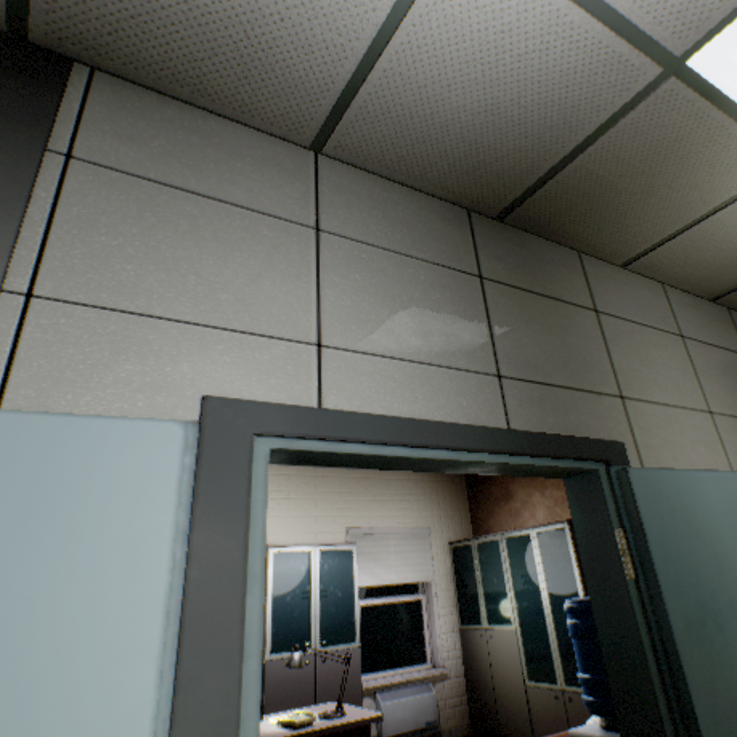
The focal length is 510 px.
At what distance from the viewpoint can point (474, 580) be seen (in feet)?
22.9

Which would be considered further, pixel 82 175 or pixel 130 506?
pixel 82 175

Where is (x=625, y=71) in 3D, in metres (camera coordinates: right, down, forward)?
(0.95, -1.09, 1.75)

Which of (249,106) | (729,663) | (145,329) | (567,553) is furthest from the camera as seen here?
(567,553)

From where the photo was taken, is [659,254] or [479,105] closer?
[479,105]

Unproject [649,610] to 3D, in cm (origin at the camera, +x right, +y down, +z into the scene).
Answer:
(108, 92, 200)

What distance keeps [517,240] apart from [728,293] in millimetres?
1887

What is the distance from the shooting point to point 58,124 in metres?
1.57

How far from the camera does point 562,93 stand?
1830 mm

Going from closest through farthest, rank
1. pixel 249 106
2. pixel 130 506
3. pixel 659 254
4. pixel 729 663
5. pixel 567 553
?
pixel 130 506
pixel 249 106
pixel 729 663
pixel 659 254
pixel 567 553

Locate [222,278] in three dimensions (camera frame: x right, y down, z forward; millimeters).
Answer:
(-463, -296, 1656)

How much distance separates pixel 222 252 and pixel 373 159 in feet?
2.70

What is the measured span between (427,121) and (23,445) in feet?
5.52

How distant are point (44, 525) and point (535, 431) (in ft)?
5.54

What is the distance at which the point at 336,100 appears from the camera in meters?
1.83

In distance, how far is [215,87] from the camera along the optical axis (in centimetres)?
176

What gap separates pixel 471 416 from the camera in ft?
6.45

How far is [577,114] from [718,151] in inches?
30.1

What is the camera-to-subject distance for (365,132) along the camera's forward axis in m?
1.97

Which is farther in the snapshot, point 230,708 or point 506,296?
point 506,296

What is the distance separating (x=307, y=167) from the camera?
2021mm

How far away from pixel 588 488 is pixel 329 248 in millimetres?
1513

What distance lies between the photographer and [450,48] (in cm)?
165
